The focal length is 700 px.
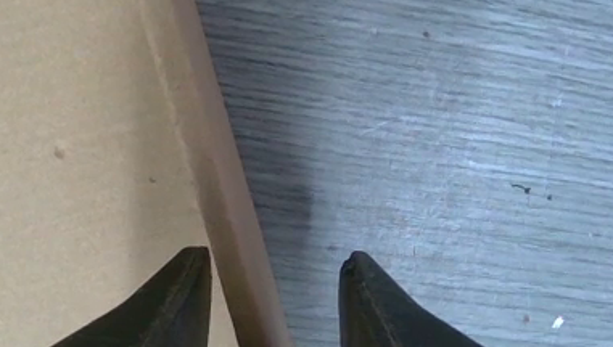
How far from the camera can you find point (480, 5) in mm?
170

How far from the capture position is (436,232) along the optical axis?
0.602 ft

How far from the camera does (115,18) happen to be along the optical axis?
6.40 inches

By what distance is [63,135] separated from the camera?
0.17m

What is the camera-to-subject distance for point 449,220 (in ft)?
0.60

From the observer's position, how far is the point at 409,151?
0.583 feet

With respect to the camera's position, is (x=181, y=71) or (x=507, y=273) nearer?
(x=181, y=71)

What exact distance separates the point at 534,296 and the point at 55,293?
128 mm

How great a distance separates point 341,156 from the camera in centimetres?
17.7

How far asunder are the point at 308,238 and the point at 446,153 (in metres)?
0.04

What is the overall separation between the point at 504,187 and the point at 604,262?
0.04 m

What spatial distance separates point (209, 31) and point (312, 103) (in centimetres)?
3.1

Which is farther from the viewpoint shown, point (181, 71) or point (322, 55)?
point (322, 55)

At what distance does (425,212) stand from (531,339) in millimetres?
49

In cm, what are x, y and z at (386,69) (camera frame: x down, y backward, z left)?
(-2.5, -17.2, -2.0)

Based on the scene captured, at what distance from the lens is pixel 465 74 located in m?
0.17

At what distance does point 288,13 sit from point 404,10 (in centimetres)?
2.8

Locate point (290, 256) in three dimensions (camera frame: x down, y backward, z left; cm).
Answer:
(2.2, -18.2, 0.4)

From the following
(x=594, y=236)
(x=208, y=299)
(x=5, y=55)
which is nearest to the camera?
(x=208, y=299)

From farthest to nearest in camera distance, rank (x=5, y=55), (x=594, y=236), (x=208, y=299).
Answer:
1. (x=594, y=236)
2. (x=5, y=55)
3. (x=208, y=299)

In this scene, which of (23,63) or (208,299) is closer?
(208,299)

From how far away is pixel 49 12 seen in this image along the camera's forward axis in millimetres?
162

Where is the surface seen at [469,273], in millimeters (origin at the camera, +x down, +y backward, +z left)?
(27, -187, -43)
